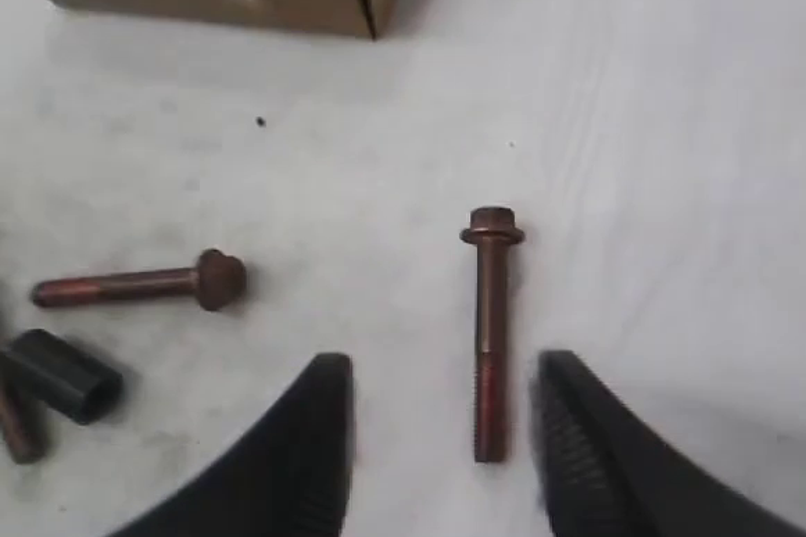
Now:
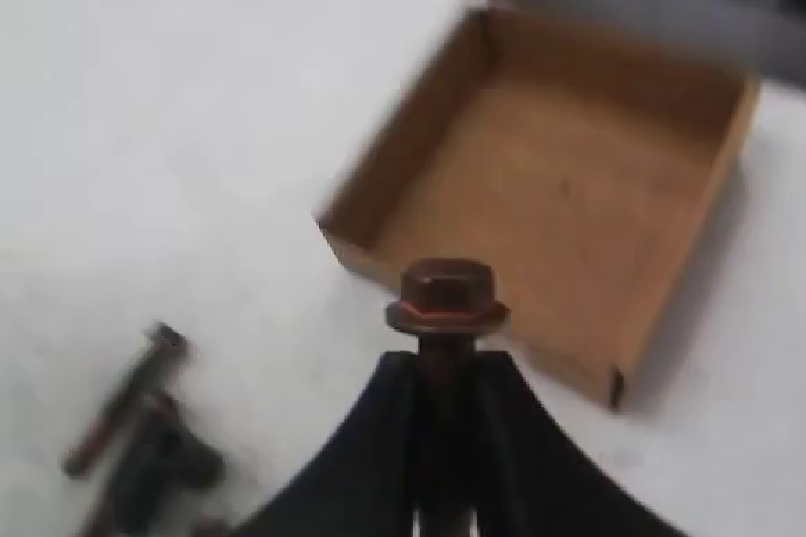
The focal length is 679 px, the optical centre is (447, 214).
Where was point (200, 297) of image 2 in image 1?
out of view
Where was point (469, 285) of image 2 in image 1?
moved
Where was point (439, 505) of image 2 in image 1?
moved
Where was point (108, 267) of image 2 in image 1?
out of view
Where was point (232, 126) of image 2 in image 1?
out of view
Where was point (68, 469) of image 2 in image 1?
out of view
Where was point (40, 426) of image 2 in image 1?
out of view
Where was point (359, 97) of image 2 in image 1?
out of view
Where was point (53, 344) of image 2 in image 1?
out of view
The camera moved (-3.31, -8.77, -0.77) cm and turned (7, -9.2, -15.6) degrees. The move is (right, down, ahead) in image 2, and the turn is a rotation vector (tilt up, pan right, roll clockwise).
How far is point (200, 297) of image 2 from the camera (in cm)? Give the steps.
Match in image 1: out of view, so can't triangulate
Depth by eye: about 32.2 cm
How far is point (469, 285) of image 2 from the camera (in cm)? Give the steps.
Match in image 1: it moved, so can't triangulate
Depth by eye: about 11.1 cm
